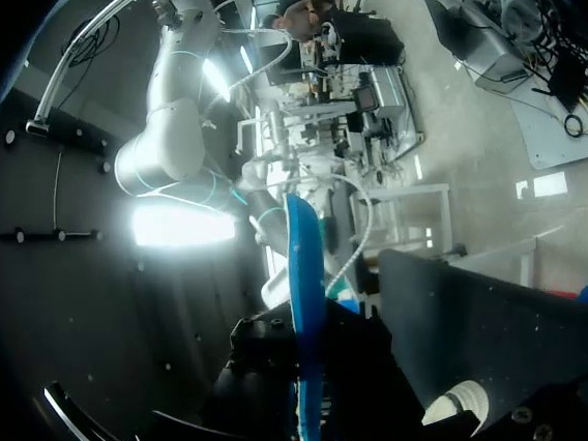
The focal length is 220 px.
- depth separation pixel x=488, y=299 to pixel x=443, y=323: 9.8cm
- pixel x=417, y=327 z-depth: 35.6cm
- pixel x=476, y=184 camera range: 87.3cm
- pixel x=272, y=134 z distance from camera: 165.5cm
